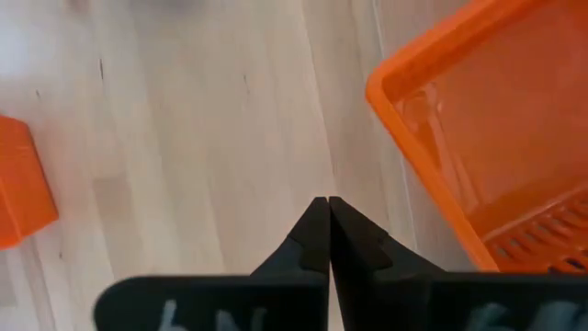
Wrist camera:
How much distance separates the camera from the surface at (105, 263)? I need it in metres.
0.357 m.
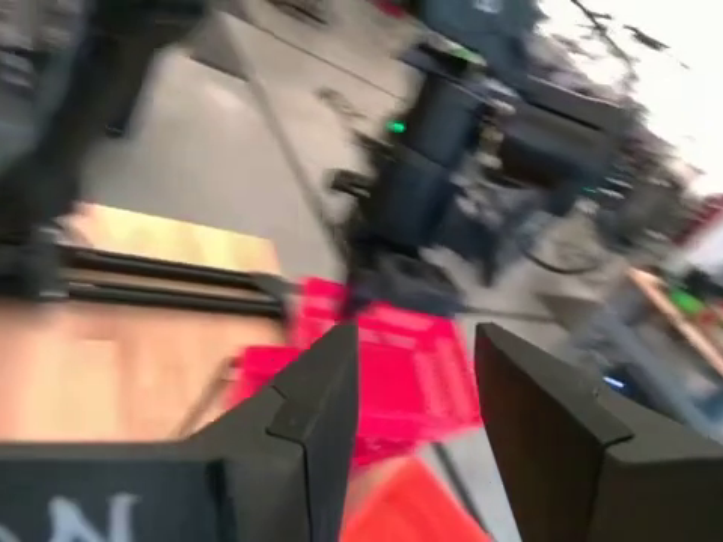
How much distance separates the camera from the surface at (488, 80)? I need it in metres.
0.310 m.
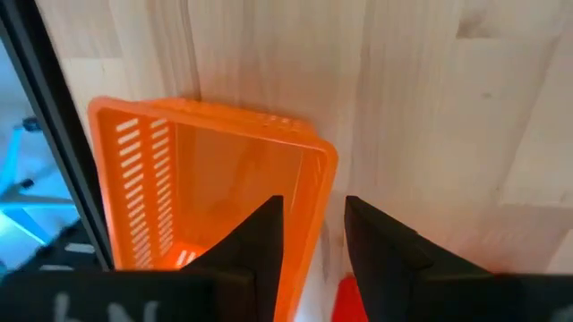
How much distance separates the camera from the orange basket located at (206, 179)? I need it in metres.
0.210 m.
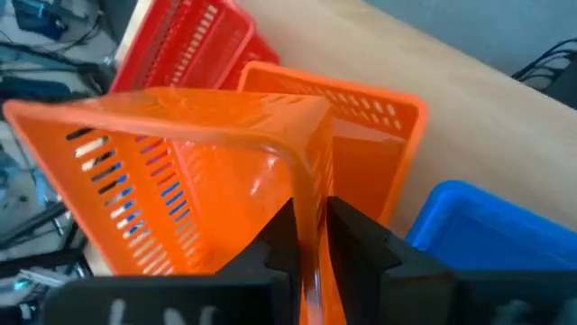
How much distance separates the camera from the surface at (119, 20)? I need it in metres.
1.584 m.
